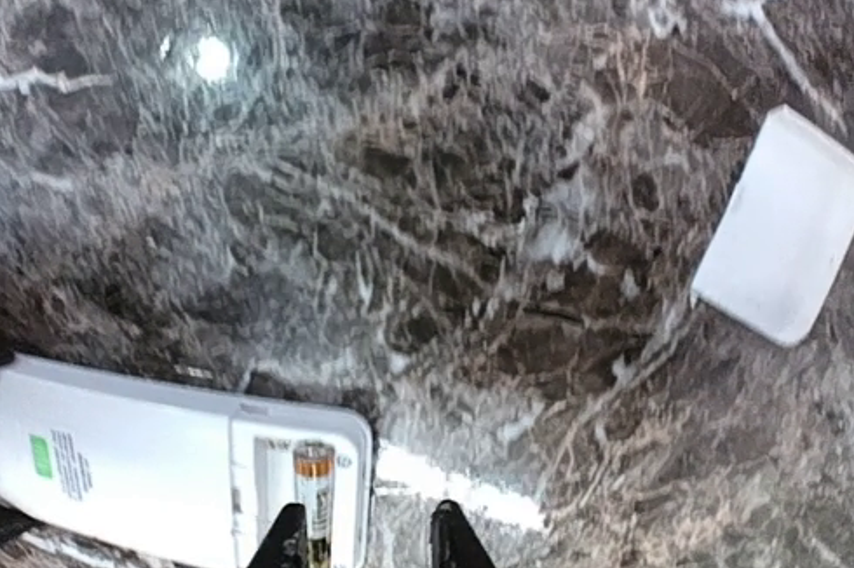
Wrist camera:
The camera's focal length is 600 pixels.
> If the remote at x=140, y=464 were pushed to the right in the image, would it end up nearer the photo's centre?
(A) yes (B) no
A
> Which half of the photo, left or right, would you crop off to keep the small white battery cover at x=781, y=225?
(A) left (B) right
A
